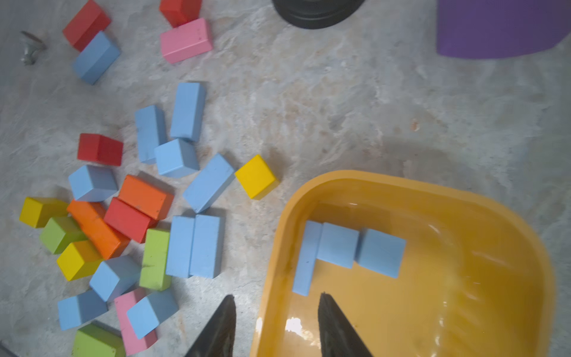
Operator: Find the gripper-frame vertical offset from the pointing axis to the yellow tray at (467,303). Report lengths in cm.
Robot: 6.0 centimetres down
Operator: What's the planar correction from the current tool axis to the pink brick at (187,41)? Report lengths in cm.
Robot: 11.1 centimetres to the left, then 12.8 centimetres up
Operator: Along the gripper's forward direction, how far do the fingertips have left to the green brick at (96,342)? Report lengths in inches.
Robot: about 2.7 inches
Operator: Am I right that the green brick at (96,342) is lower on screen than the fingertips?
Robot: yes
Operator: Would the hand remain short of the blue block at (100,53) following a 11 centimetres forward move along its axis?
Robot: yes
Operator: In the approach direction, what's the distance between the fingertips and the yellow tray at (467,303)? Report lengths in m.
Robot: about 0.044 metres
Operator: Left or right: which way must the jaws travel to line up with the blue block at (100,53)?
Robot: left
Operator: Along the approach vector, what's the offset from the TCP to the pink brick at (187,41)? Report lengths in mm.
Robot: about 228 millimetres
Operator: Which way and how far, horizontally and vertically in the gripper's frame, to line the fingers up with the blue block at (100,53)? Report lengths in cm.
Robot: 24.2 centimetres to the left, then 11.9 centimetres up
